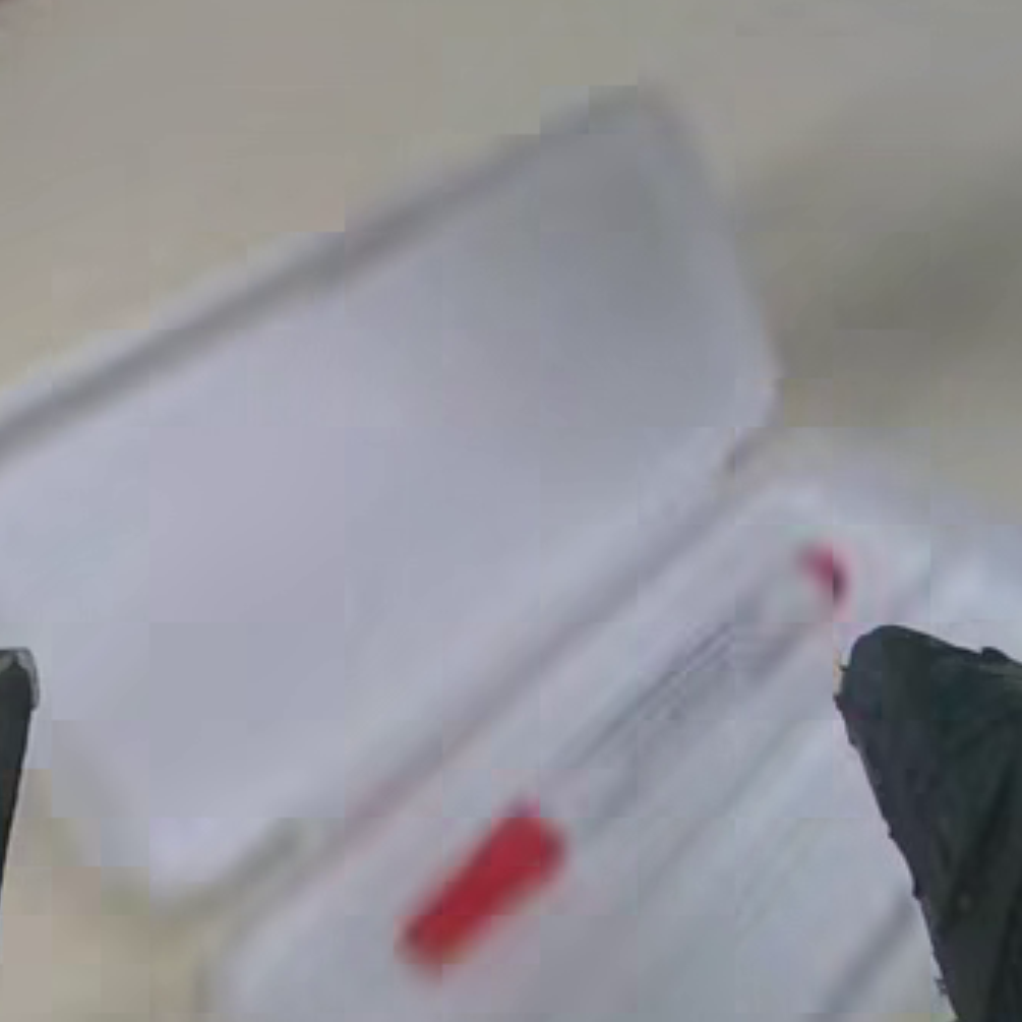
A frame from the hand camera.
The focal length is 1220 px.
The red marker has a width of 1.7 cm.
